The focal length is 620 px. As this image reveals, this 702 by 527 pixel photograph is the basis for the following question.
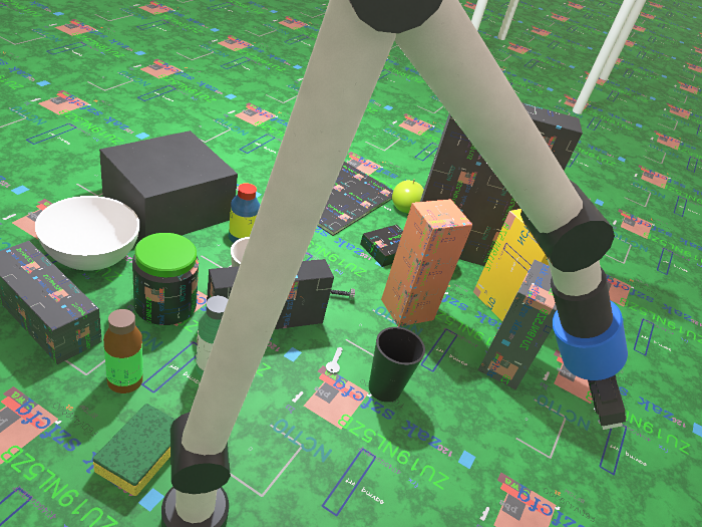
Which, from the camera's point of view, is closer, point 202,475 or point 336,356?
point 202,475

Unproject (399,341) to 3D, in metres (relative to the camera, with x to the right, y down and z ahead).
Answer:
(0.068, 0.110, 0.864)

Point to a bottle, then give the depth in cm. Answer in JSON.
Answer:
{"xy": [243, 212], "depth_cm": 102.2}

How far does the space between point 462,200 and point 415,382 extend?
0.35 meters

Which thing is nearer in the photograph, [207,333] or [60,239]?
[207,333]

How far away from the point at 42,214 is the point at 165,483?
468mm

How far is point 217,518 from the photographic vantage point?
0.66m

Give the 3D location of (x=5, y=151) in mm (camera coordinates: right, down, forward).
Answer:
(-632, -205, 1136)

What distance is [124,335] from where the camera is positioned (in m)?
0.74

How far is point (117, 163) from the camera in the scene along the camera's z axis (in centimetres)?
100.8

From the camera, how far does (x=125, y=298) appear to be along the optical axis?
0.92 meters

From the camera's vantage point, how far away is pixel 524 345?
2.908 ft

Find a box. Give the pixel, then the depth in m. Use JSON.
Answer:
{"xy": [382, 243], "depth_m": 1.107}

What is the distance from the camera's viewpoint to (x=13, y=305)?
82.9 cm

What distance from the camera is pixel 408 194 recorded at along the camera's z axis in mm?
1204

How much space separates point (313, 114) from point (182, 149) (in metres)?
0.77

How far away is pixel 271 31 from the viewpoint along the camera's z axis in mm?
1837

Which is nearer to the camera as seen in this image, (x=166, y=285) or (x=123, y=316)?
(x=123, y=316)

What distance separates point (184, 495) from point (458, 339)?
522 millimetres

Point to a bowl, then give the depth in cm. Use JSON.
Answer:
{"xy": [87, 232], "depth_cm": 99.7}
